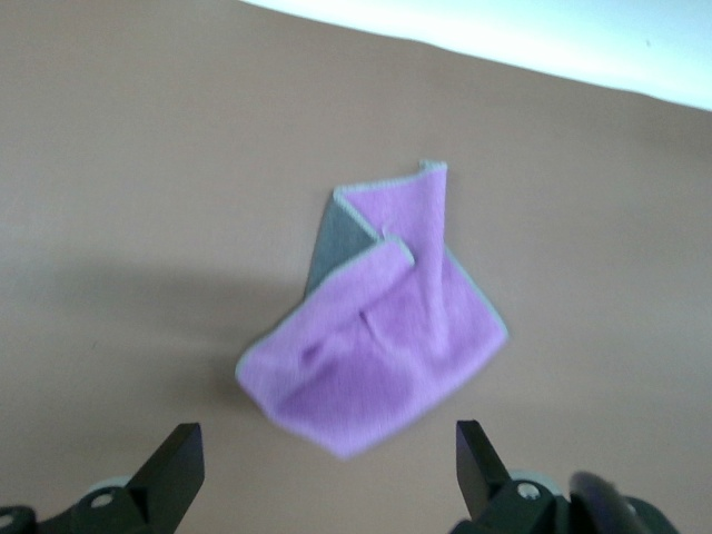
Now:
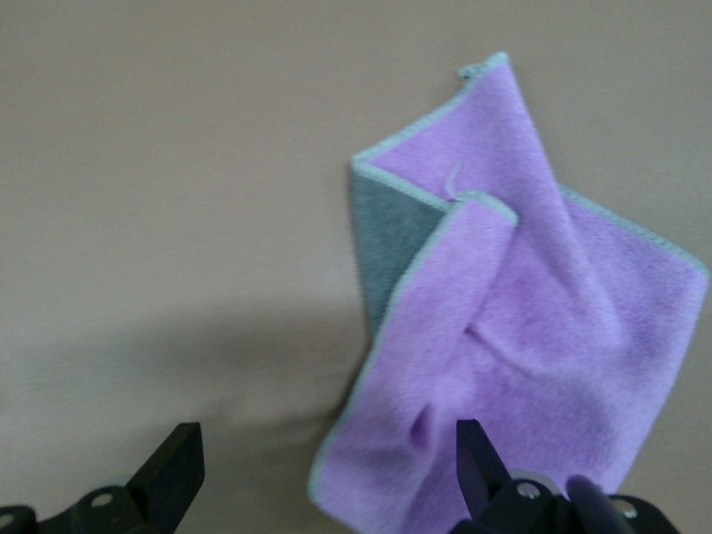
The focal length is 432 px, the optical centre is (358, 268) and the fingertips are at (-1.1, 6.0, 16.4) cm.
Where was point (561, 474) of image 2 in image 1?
[377, 408]
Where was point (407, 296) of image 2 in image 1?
[334, 281]
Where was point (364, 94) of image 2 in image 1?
[358, 151]
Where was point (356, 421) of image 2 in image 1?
[277, 339]
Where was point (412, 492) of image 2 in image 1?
[292, 385]
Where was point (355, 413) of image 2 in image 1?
[278, 334]
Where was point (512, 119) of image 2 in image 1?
[433, 205]
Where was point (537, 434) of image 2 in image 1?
[375, 384]
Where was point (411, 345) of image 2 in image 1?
[324, 309]
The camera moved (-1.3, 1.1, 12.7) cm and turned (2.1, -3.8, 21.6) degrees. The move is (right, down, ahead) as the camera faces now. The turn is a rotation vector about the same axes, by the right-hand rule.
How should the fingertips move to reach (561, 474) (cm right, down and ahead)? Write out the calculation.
Same point in image 1: (377, 408)
Lens distortion: small
Corrected for the turn = (377, 408) rotated by (-2.1, 3.8, -21.6) degrees = (460, 404)
Parallax in x = 460 − 561 = -101 px
Pixels from centre = 460 − 358 = 102 px
Depth = (focal length × move right − pixels from centre × move ahead) ÷ parallax = (432 × (-1.3) − 102 × 12.7) ÷ (-101) = (-561.6 − 1295.4) ÷ (-101) = -1857 ÷ (-101) = 18.4 cm
Right of the camera = (x − centre x) × depth ÷ focal length = (561 − 358) × 18.4 ÷ 432 = 8.6 cm
Down from the camera = (y − centre y) × depth ÷ focal length = (474 − 268) × 18.4 ÷ 432 = 8.8 cm
From the fingertips = (right, down, depth) − fingertips = (8.6, 8.8, 18.4) − (-1.1, 6.0, 16.4) = (9.7, 2.8, 2.0) cm
If I closed now, would that point be between the fingertips? no
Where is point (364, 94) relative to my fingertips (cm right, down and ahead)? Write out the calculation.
Same point in image 1: (358, 151)
Lens distortion: small
Corrected for the turn = (358, 151) rotated by (-2.1, 3.8, -21.6) degrees = (346, 170)
Parallax in y = 170 − 94 = 76 px
Pixels from centre = 170 − 268 = -98 px
Depth = (focal length × move down − pixels from centre × move ahead) ÷ parallax = (432 × 1.1 − (-98) × 12.7) ÷ 76 = (475.2 − (-1244.6)) ÷ 76 = 1719.8 ÷ 76 = 22.6 cm
Right of the camera = (x − centre x) × depth ÷ focal length = (364 − 358) × 22.6 ÷ 432 = 0.3 cm
Down from the camera = (y − centre y) × depth ÷ focal length = (94 − 268) × 22.6 ÷ 432 = -9.1 cm
From the fingertips = (right, down, depth) − fingertips = (0.3, -9.1, 22.6) − (-1.1, 6.0, 16.4) = (1.4, -15.1, 6.2) cm
If I closed now, would that point be between the fingertips? no
